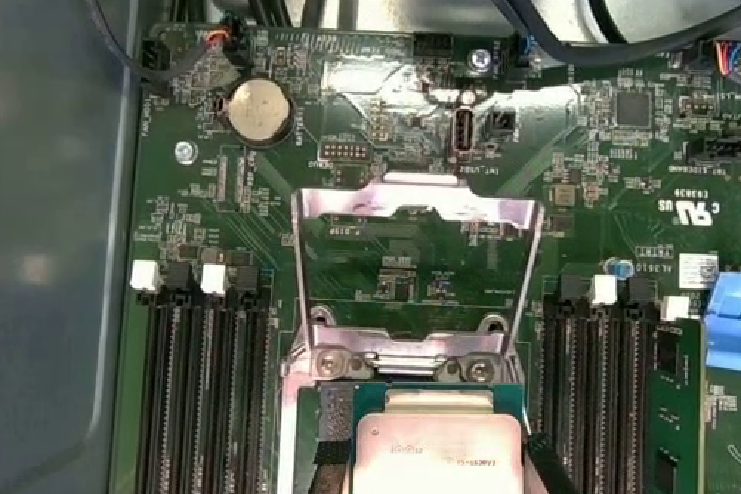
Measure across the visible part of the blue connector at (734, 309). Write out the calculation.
True size ≈ 3.1 cm
Opposite edges: (726, 369), (740, 273)
Apparent size = √((740 − 726)² + (369 − 273)²) = 97 px
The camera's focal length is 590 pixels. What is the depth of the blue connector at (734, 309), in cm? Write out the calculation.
Depth = focal length × true size / apparent size = 590 × 3.1 / 97 = 18.9 cm
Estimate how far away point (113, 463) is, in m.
0.180
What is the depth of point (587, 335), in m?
0.183
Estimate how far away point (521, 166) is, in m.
0.192
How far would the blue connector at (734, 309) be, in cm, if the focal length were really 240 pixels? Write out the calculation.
Depth = focal length × true size / apparent size = 240 × 3.1 / 97 = 7.7 cm
